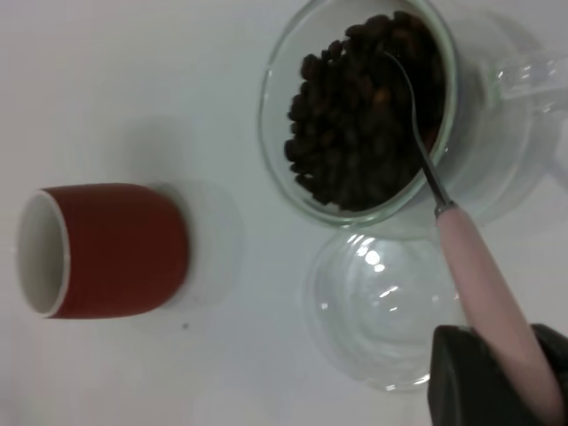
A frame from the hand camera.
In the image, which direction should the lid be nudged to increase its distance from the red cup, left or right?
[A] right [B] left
[A] right
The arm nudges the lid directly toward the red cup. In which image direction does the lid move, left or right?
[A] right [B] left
[B] left
